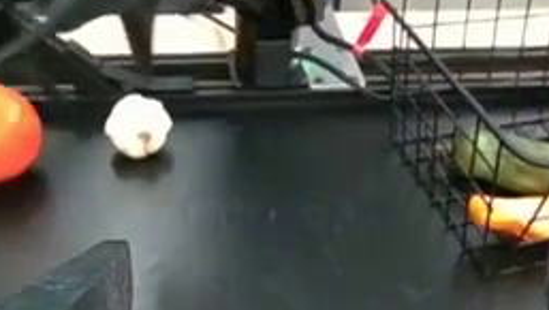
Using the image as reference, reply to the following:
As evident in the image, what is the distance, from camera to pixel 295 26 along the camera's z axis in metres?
0.580

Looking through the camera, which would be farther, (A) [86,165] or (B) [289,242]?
(A) [86,165]

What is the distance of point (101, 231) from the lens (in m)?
0.484

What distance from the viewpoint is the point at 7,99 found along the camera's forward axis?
0.494m

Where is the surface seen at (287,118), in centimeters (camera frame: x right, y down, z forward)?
(1.1, -3.1, 60.2)

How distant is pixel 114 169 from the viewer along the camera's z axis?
0.539 metres

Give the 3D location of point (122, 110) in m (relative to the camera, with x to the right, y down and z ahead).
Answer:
(-0.115, -0.034, 0.534)

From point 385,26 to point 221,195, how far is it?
0.284 metres

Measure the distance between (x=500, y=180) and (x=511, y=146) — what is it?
0.277ft

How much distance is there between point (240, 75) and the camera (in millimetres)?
615

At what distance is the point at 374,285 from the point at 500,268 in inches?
3.53

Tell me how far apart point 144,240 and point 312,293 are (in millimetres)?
121

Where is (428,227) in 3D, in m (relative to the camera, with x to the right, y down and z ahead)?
(0.111, 0.052, 0.501)

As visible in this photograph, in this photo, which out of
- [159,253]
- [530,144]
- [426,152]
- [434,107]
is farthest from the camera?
[434,107]

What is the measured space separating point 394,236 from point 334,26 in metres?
0.230

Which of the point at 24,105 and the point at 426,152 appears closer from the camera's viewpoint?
the point at 24,105

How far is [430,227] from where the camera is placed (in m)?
0.501

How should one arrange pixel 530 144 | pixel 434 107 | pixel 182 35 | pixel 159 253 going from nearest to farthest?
pixel 159 253 < pixel 530 144 < pixel 434 107 < pixel 182 35

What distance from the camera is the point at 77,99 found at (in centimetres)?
58.4

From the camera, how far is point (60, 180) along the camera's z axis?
0.525 m

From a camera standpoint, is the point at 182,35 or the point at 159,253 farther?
the point at 182,35

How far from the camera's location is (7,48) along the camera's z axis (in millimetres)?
346

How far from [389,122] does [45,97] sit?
291mm
